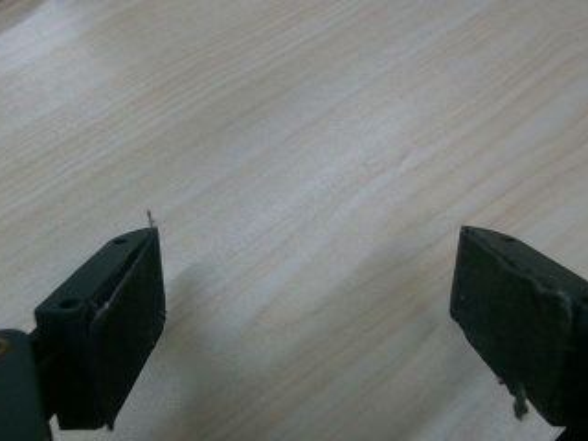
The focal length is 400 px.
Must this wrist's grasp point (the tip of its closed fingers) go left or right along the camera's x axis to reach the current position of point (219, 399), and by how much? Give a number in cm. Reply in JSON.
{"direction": "left", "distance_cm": 2.4}

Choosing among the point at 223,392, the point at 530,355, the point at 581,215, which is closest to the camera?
the point at 530,355

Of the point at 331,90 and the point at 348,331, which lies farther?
the point at 331,90

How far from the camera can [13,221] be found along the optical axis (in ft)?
0.382

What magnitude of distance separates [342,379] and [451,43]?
0.124 metres

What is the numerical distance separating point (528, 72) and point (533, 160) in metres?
0.036

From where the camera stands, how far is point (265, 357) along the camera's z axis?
0.107 metres

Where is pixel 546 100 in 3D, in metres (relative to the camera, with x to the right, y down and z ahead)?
(0.088, -0.042, 0.142)

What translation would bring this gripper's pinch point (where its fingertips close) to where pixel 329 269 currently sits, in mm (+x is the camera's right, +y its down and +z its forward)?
(5, 7, 3)

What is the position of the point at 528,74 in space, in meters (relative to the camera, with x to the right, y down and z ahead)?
(0.084, -0.052, 0.145)

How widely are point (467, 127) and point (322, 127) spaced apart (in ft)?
0.160

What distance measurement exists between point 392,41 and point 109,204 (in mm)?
114

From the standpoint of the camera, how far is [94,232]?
117mm

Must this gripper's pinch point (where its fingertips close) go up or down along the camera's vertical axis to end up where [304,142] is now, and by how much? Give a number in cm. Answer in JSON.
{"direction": "up", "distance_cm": 3.3}

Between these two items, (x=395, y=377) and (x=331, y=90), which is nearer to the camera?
(x=395, y=377)

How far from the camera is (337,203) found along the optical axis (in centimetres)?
12.4

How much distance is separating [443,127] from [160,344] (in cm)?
11.2

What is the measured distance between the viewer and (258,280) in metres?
0.114

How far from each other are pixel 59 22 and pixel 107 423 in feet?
0.472

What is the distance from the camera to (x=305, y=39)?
0.146 meters

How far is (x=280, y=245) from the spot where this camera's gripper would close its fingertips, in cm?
1.0

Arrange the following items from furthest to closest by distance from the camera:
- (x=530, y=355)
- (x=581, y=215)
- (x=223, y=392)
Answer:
(x=581, y=215) > (x=223, y=392) > (x=530, y=355)

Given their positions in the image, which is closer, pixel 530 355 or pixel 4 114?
pixel 530 355

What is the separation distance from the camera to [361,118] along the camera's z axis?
135 mm

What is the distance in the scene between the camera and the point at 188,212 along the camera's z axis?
121mm

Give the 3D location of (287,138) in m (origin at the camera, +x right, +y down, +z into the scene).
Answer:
(-0.002, -0.027, 0.131)

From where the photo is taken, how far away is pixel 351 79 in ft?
0.461
